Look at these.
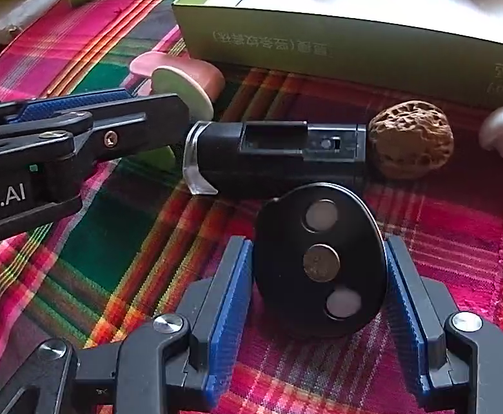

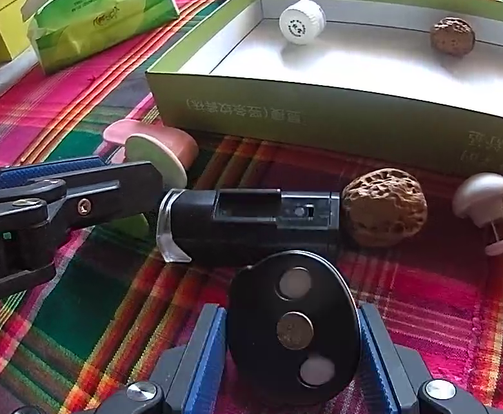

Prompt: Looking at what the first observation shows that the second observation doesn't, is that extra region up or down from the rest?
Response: down

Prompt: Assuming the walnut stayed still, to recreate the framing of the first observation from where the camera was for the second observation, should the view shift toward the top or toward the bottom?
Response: toward the bottom

